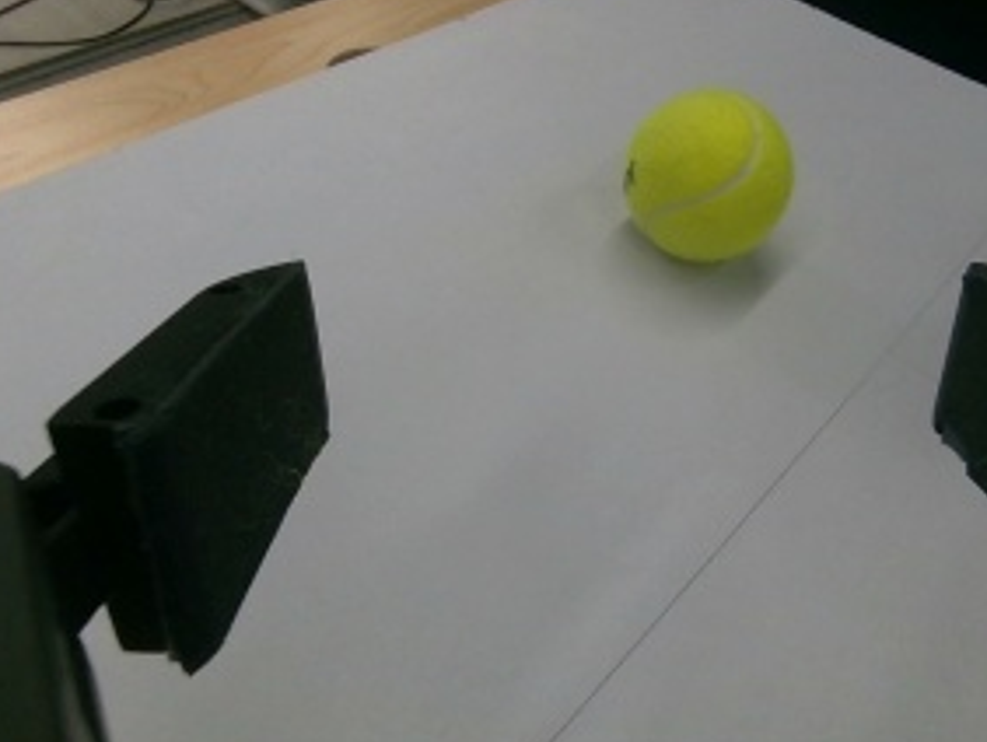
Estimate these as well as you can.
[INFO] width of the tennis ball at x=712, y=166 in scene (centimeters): 6
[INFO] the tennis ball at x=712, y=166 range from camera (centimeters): 27
